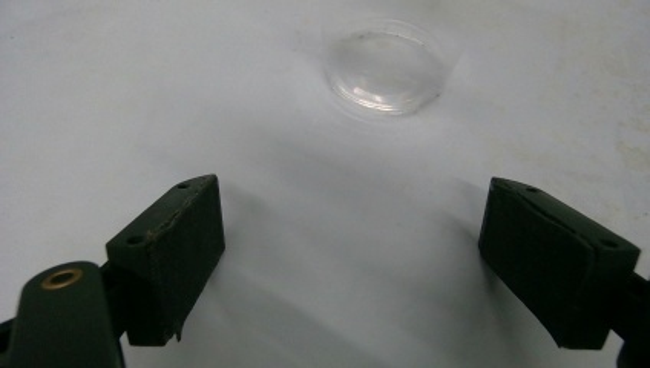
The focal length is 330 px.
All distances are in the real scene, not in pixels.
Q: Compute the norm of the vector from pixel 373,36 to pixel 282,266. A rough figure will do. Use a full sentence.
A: A straight line from pixel 373,36 to pixel 282,266 would be 4 inches long.
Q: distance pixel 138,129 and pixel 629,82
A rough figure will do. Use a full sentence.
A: The distance from pixel 138,129 to pixel 629,82 is 8 inches.
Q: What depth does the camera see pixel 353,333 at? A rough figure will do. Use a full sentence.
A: Pixel 353,333 has a depth from the camera of 4 inches.
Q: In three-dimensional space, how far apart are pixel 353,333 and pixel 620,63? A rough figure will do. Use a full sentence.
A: As the crow flies, pixel 353,333 to pixel 620,63 is 6 inches.
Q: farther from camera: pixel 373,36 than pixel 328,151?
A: yes
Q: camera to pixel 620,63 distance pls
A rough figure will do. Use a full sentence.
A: Along the camera's viewing axis, pixel 620,63 is 5 inches out.
